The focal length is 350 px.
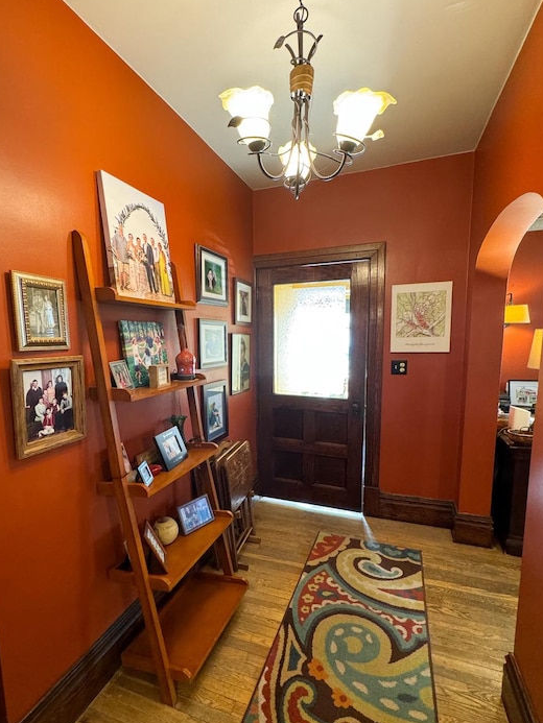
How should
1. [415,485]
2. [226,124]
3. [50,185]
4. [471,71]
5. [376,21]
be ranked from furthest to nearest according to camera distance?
[415,485] > [226,124] > [471,71] > [376,21] > [50,185]

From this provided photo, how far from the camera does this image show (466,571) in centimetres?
226

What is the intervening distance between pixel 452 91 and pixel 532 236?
116 inches

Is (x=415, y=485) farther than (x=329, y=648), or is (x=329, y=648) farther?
(x=415, y=485)

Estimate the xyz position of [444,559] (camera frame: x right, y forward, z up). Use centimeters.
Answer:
(117, 238, -136)

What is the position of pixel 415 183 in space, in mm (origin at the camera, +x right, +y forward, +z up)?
(1066, 2787, 1324)

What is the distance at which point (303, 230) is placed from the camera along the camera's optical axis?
305 centimetres

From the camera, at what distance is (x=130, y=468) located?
1609 millimetres

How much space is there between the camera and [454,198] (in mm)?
2716

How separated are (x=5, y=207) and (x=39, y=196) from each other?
5.8 inches

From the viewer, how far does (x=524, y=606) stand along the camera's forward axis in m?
1.36

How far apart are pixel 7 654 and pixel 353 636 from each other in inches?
59.1

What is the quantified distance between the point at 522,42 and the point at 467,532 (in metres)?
2.79

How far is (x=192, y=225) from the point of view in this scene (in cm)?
225

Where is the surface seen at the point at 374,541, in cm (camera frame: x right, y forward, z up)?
(76, 258, -135)

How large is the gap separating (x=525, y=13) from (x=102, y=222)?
189 cm

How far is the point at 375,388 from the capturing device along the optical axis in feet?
9.60

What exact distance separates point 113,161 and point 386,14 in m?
1.27

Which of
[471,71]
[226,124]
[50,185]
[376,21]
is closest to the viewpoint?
[50,185]

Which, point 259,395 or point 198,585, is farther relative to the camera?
point 259,395

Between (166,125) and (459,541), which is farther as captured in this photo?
(459,541)

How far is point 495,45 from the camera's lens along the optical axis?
1.68 meters

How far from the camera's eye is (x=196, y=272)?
7.45 feet
